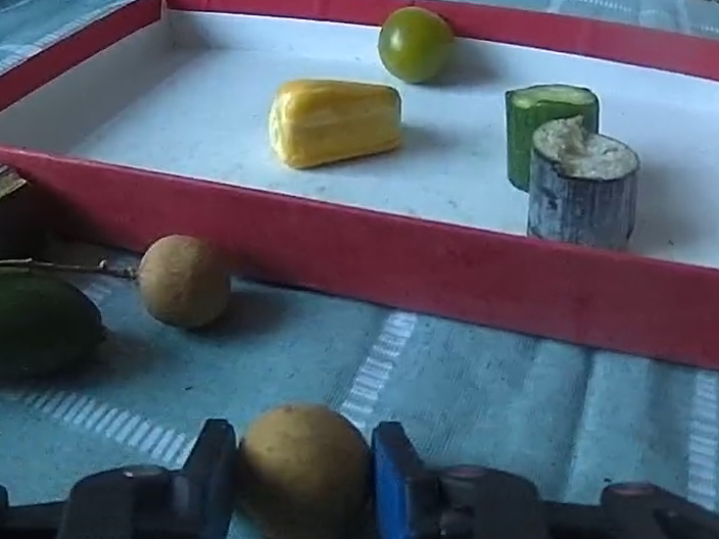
Prompt: Counting pixel columns from the left edge, does the yellow chunk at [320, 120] sit in a lower-numbered column than the short cucumber stub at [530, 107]?
Response: yes

Prompt: If the goal is to get the short cucumber stub farther from the photo's vertical midline, should I tap its right or left side?
Response: left

Prompt: To slide the red tray at [138, 116] away from the centre of the photo, which side of it should you push on, right or left?
Response: right

